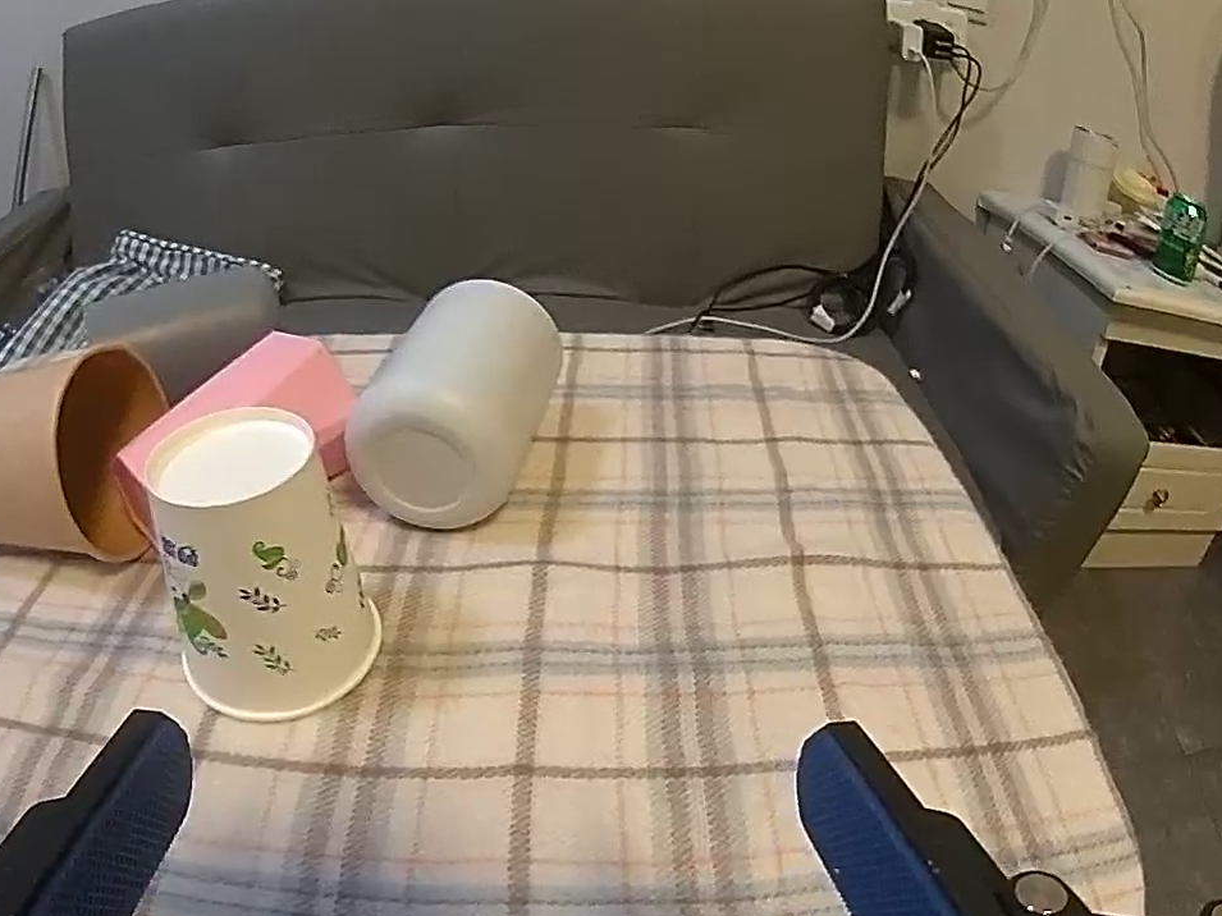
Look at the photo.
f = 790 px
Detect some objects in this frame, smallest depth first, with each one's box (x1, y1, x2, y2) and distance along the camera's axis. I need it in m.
- white paper cup: [143, 408, 381, 722]; 0.226 m
- grey plastic bottle: [345, 279, 562, 530]; 0.287 m
- pink box: [113, 333, 354, 540]; 0.313 m

